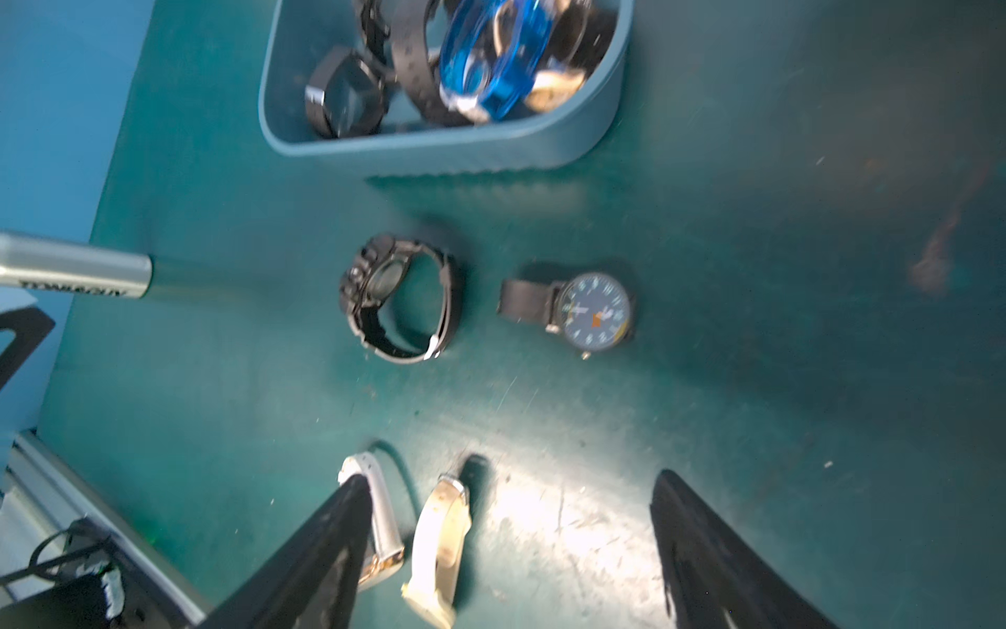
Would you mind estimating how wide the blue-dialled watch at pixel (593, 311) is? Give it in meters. 0.034 meters
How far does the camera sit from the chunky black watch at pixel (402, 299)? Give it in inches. 10.1 inches
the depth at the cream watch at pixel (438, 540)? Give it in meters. 0.186 meters
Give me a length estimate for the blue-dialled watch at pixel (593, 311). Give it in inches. 2.6 inches
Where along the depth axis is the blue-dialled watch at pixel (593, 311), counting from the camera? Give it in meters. 0.189 meters
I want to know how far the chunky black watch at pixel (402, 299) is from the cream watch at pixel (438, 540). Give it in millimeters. 143 millimeters
